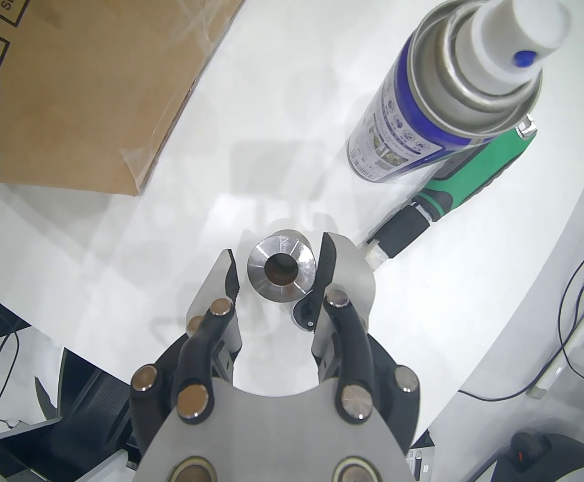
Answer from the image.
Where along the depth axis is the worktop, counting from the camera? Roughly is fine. Estimated at 7 inches.
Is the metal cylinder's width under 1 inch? No.
